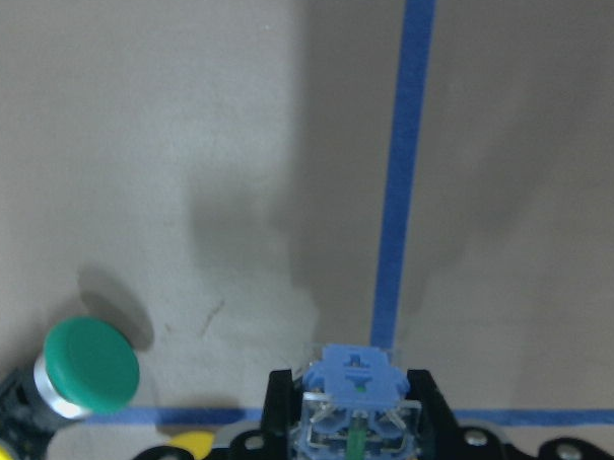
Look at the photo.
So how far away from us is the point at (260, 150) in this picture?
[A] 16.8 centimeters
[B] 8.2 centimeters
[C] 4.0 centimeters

A

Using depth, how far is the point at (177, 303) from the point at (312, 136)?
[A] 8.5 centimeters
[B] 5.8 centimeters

A

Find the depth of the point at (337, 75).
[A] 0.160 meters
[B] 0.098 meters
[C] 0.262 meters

A

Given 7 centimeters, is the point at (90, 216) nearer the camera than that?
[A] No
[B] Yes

A

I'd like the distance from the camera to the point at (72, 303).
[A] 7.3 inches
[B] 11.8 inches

A

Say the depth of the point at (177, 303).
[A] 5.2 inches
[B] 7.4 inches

B

